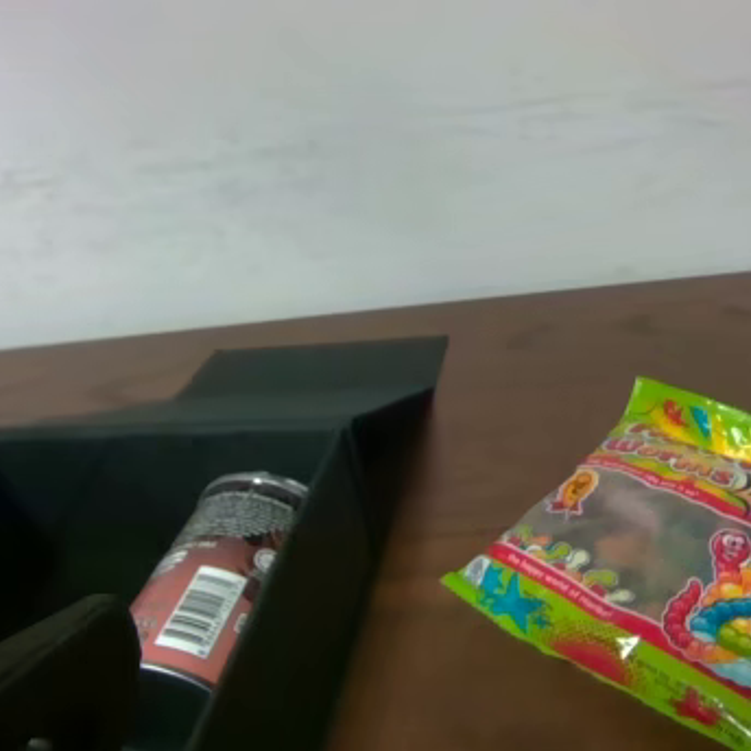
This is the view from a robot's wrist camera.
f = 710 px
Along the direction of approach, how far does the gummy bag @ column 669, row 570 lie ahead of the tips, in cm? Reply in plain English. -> Depth-wise, along the approach, the gummy bag @ column 669, row 570 lies in front of the fingers by 16.1 cm.
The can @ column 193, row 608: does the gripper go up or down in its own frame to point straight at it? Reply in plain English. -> For pointing at the can @ column 193, row 608, the required vertical shift in the gripper's frame is down.
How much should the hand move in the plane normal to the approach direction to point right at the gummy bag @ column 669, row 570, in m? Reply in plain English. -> The alignment correction needed for the gummy bag @ column 669, row 570 in the gripper's frame is 0.082 m right and 0.116 m down.
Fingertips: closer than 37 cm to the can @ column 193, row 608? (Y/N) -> Y.
